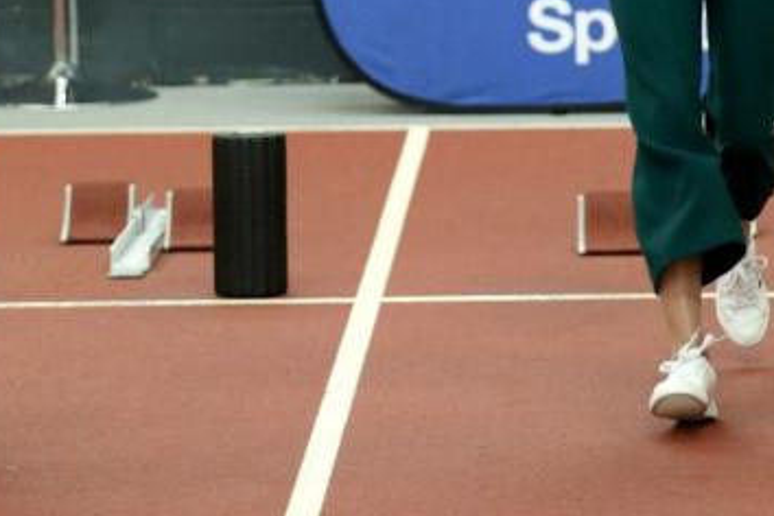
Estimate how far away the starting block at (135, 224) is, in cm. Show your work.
Edge pixels: (58, 231), (211, 231)
Real span ≈ 35.6 cm
Apparent span = 211 - 58 = 153 px
Focal length ≈ 3010 px
Depth = focal length × real span / apparent span = 3010 × 35.6 / 153 = 700.4 cm
